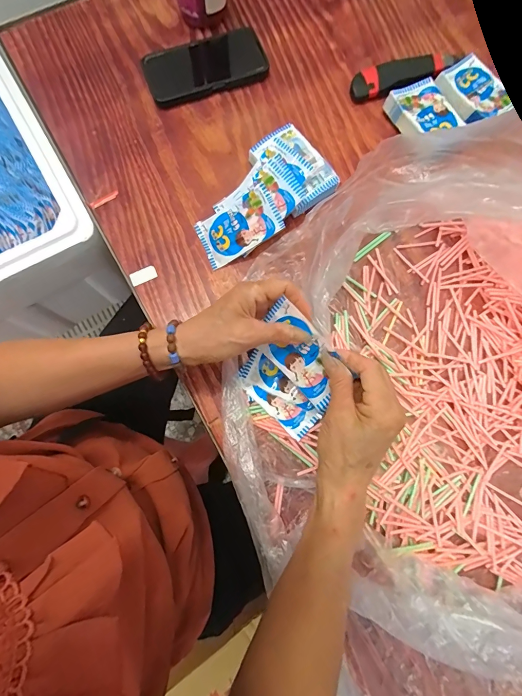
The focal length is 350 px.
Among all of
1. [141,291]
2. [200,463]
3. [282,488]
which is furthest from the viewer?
[200,463]

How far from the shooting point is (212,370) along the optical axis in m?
0.414

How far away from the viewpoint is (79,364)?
32.0 centimetres

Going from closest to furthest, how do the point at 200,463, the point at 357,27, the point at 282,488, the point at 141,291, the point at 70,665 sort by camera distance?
the point at 70,665 → the point at 282,488 → the point at 141,291 → the point at 357,27 → the point at 200,463

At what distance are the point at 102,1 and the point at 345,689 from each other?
908 mm

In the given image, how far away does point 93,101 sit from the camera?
0.489 meters

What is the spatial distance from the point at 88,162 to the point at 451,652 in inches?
26.84

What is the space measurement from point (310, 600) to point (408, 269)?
0.375 metres

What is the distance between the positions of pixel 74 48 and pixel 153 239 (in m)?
0.318

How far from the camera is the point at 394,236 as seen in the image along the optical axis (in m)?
0.449

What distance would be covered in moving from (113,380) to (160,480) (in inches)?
5.72

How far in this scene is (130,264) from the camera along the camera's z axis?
44.0 cm

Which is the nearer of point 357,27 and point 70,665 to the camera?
point 70,665

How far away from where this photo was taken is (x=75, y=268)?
47.9cm

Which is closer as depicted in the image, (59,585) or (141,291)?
(59,585)

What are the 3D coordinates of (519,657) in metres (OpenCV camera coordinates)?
(0.229, 0.275, 0.308)

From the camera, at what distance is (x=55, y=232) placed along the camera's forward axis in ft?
1.418

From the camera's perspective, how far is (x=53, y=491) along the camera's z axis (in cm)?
25.8

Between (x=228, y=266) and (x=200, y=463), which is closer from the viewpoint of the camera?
(x=228, y=266)

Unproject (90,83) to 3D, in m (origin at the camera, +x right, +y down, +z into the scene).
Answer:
(-0.241, -0.374, 0.489)

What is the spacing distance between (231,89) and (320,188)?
0.673 ft

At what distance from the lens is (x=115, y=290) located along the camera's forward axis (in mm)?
577

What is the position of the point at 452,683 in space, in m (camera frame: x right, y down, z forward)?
(0.195, 0.343, 0.354)
